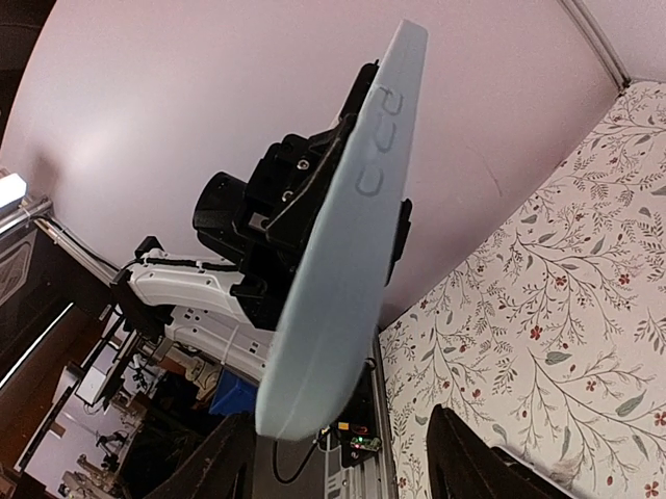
To face the phone at (544, 486) head-on, the arm should shift in its camera frame down.
The TCP must translate sideways to align with the phone at (544, 486), by nineteen centimetres to the right.
To be level with the phone at (544, 486), the gripper must still advance six centimetres.
